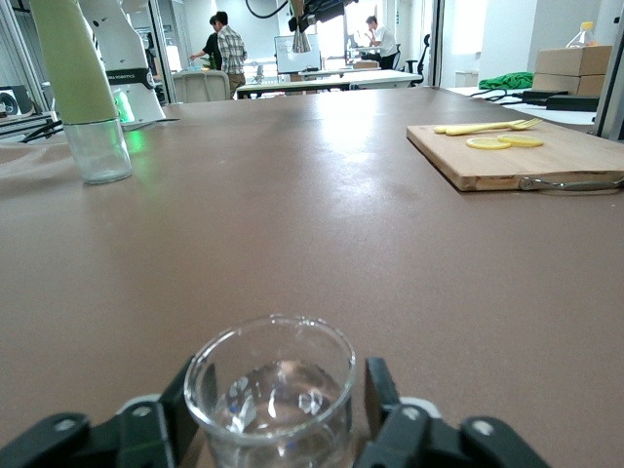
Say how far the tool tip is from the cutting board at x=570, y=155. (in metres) 0.45 metres
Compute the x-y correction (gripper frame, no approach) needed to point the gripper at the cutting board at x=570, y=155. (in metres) right: 0.32 metres / up: 0.12 metres
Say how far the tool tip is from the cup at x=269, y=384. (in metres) 0.02 metres
